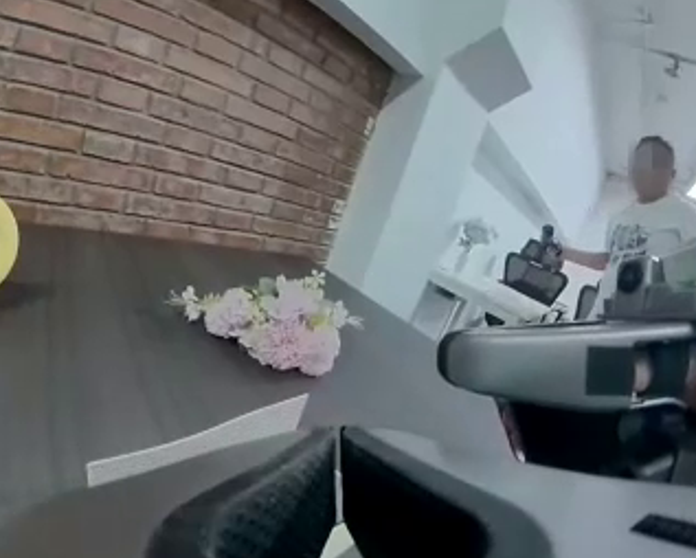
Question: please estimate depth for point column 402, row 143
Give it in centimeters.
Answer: 101.8

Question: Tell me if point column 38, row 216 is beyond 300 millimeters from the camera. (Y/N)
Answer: Y

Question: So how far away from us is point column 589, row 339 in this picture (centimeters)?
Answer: 11.1

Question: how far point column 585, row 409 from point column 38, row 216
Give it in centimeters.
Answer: 88.0

